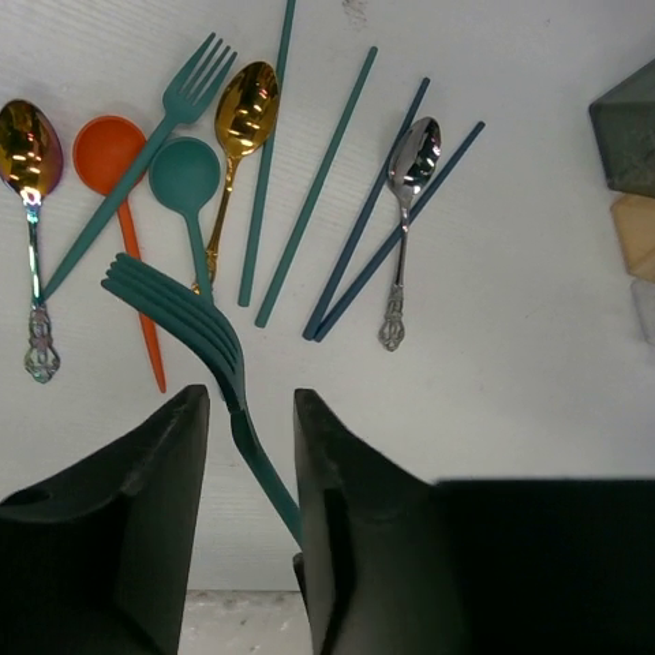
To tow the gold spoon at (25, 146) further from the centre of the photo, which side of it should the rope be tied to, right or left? Left
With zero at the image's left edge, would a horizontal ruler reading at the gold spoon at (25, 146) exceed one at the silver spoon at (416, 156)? No
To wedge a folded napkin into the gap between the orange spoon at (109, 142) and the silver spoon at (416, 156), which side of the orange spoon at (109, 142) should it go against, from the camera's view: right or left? Right
